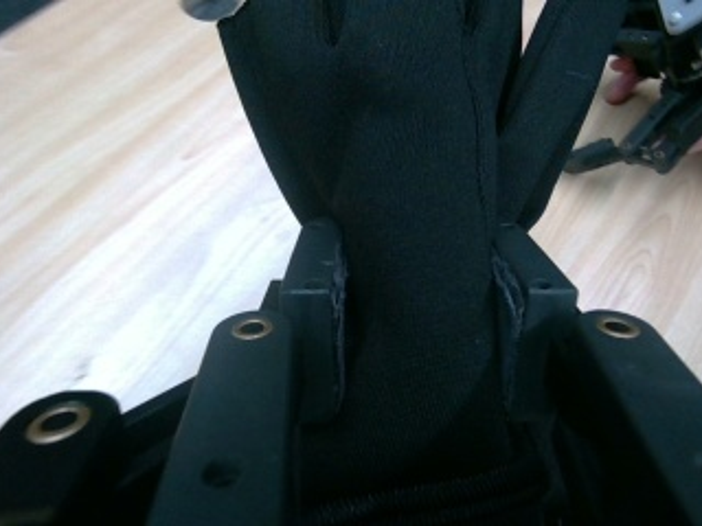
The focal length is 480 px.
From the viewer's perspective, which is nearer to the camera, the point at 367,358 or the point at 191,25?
the point at 367,358

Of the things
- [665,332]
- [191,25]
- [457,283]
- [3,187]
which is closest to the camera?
[457,283]

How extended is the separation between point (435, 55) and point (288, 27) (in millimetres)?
33

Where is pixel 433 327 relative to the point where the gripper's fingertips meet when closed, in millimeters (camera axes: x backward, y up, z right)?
(17, -11, 0)

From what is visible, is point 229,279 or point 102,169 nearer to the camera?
point 229,279

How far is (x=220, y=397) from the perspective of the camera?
6.2cm

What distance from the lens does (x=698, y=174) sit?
35.9 centimetres

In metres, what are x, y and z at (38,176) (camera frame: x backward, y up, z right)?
(-0.335, 0.059, -0.213)

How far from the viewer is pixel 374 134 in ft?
0.320

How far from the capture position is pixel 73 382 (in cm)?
28.6

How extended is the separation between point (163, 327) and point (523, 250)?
258 mm

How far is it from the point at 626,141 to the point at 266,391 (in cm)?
33.4

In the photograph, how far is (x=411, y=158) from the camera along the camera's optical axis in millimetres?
95

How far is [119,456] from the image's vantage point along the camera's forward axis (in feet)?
0.210

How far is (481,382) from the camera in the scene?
9.2cm

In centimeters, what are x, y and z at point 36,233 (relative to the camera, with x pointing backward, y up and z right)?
(-32.0, 1.9, -20.4)

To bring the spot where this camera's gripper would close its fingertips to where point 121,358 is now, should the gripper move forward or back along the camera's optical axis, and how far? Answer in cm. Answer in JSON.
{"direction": "forward", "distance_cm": 18.1}

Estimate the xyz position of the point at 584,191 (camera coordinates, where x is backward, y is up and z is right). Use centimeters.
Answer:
(-34.8, 5.4, 17.6)

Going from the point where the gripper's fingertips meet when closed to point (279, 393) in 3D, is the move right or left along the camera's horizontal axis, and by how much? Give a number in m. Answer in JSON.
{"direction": "left", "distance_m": 0.025}

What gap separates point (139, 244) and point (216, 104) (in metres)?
0.122

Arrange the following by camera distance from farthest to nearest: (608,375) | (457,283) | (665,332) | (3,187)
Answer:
1. (3,187)
2. (665,332)
3. (457,283)
4. (608,375)

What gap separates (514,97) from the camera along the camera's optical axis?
0.108 metres

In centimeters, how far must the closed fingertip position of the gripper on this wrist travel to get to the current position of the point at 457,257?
1.8

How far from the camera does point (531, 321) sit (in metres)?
0.081

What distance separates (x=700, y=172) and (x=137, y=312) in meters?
0.427

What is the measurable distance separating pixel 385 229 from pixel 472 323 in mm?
26

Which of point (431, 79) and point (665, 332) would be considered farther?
point (665, 332)
